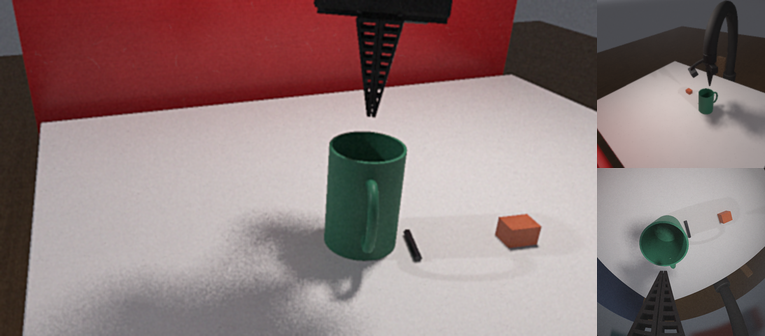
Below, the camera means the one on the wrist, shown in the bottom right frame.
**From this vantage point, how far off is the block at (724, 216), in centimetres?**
19.4

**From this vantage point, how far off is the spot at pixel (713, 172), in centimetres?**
14.4

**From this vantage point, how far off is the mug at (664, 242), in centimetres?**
22.9

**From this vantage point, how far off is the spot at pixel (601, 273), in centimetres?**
34.0

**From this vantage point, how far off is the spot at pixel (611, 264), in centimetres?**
26.0

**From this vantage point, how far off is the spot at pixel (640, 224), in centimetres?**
20.5

